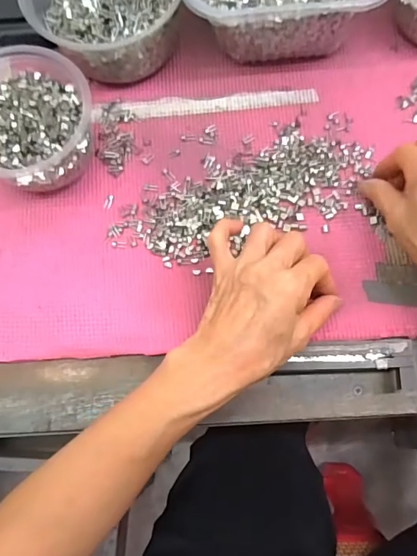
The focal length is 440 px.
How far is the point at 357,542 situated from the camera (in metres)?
0.523

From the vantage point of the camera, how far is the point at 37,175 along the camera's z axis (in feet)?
1.265

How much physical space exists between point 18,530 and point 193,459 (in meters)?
0.302

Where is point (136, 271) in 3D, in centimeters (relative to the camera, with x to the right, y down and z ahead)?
(-6.0, -0.4, 38.5)

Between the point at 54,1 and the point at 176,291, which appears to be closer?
the point at 176,291

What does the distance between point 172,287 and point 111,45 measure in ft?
0.693

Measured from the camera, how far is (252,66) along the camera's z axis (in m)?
0.437

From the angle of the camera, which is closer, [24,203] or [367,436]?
[24,203]

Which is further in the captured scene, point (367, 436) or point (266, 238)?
point (367, 436)

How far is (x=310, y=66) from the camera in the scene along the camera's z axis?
1.413 ft

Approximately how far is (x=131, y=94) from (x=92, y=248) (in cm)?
15.5

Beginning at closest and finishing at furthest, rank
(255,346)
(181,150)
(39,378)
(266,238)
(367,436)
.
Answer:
(255,346), (266,238), (39,378), (181,150), (367,436)

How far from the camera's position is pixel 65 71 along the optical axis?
1.278 ft

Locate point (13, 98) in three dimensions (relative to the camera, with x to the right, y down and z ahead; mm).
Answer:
(-158, -145, 395)

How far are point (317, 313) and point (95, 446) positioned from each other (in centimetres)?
18.3

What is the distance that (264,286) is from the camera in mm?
291

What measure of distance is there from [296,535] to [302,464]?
0.092 metres

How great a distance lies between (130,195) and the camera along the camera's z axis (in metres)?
0.409

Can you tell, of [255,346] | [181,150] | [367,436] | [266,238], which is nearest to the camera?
[255,346]

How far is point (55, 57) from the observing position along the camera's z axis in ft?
1.280

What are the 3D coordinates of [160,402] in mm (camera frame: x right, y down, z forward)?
(-32, 85, 293)

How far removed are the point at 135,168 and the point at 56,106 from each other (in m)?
0.076

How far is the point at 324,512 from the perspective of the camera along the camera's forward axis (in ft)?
1.762
